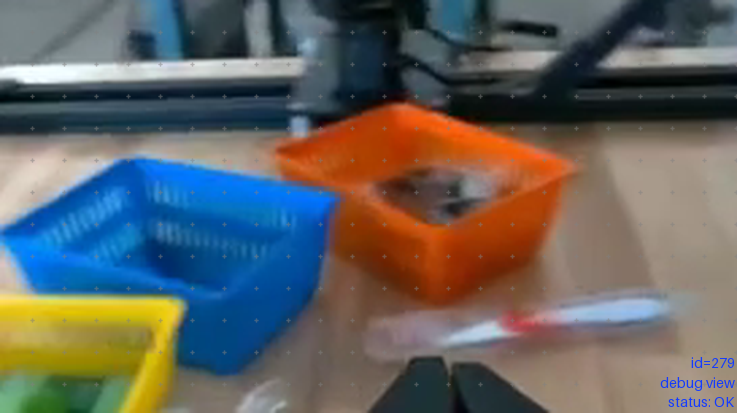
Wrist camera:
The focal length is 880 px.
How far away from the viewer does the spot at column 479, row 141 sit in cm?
about 52.9 centimetres
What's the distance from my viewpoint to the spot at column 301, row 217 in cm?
about 47.0 centimetres
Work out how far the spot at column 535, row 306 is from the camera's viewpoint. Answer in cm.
about 46.2 centimetres
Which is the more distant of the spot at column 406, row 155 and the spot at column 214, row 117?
the spot at column 214, row 117
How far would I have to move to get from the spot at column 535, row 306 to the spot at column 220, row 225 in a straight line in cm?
about 18.2 centimetres
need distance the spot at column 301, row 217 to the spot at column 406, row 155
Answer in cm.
about 12.0 centimetres
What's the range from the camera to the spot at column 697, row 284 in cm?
about 47.5 centimetres
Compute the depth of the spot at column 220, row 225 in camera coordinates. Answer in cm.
about 50.0 centimetres
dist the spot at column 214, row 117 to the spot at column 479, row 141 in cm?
about 26.4 centimetres
